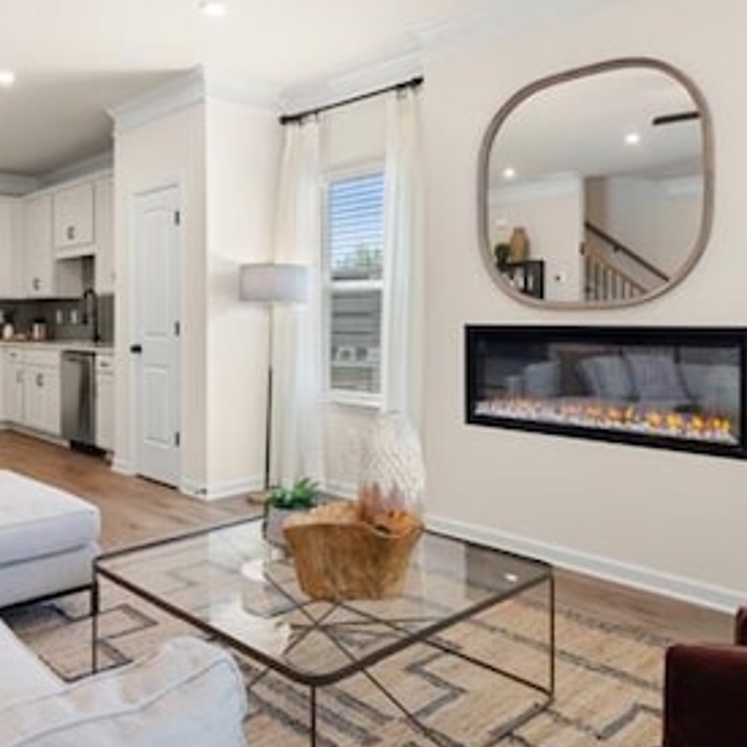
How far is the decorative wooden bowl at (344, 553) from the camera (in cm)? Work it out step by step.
Endpoints: (281, 536), (421, 536)
Physical size: about 36.4 cm
Size in pixels = 421 - 281 = 140 px
Focal length: about 740 px
Distance = focal length * physical size / size in pixels = 740 * 36.4 / 140 = 192.4 cm
